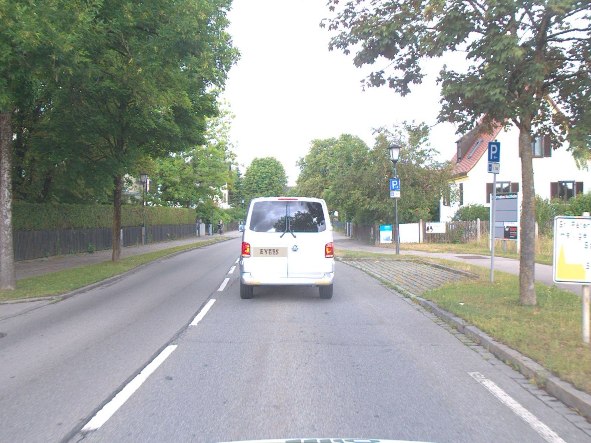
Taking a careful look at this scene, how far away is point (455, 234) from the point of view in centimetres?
3046

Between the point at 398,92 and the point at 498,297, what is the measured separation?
4.06m

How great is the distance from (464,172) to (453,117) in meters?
26.9

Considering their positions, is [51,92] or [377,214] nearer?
[51,92]

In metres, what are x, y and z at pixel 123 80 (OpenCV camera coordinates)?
(-4.39, -3.42, 15.22)

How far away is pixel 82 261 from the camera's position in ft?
75.3

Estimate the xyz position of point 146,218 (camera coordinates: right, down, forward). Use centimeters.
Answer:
(-912, -19, 3654)

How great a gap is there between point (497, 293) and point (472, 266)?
595 cm

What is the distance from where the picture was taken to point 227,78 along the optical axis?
1302 cm

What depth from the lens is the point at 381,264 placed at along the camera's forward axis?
20.3 m

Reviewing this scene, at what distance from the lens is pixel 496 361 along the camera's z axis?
21.8 ft

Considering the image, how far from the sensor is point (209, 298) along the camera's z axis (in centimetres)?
1206

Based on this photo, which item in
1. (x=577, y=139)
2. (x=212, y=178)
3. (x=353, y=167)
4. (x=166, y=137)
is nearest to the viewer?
(x=577, y=139)

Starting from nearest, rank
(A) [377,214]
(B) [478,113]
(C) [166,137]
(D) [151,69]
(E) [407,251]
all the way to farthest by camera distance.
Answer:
(B) [478,113] < (D) [151,69] < (C) [166,137] < (E) [407,251] < (A) [377,214]

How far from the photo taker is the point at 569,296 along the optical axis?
1064cm

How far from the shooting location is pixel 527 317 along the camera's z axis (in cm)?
853

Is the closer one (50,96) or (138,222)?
(50,96)

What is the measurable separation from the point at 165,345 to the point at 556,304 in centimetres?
635

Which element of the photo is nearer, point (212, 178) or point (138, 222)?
point (138, 222)

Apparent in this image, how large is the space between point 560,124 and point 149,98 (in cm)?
1022

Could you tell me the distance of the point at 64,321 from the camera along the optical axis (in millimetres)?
9794

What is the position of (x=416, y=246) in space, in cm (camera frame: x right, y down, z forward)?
(577, 114, 2831)

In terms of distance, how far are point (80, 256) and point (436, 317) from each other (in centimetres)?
2012
